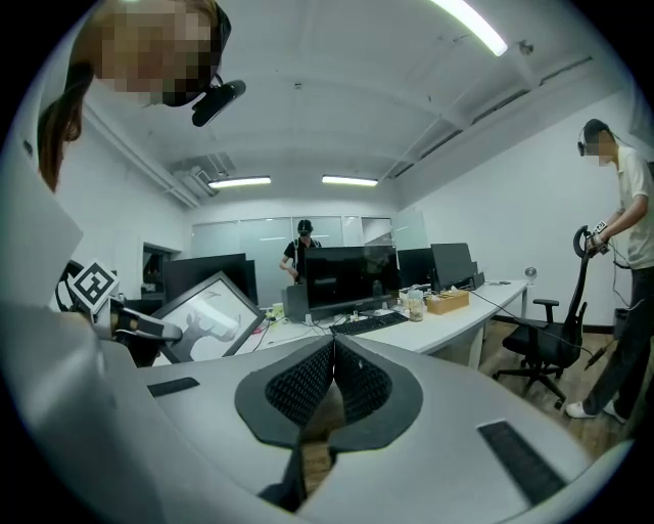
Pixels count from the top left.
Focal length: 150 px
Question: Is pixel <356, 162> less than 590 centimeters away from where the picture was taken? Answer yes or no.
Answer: yes

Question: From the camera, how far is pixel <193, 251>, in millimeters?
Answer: 2992 millimeters

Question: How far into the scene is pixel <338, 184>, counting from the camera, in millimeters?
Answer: 3831 millimeters

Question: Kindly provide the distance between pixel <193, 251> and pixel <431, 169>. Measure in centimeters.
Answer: 592.6 centimeters

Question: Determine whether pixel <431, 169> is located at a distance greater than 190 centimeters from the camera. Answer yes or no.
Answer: yes

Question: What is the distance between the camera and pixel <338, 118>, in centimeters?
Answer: 213.9 centimeters

